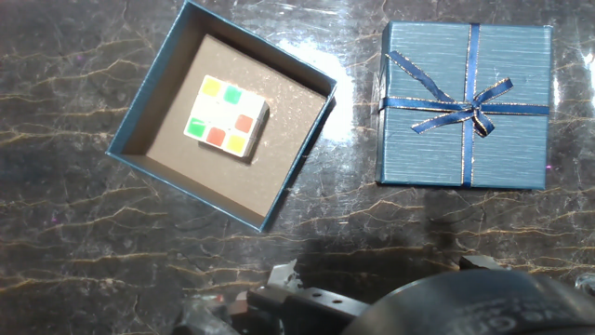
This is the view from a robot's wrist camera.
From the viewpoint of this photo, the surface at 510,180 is 39 cm away.
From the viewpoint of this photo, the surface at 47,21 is 42 cm away.
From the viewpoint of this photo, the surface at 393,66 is 39 cm away.
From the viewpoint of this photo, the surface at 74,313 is 43 cm away.
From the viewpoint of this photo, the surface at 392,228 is 43 cm away.
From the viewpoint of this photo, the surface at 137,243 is 43 cm away.
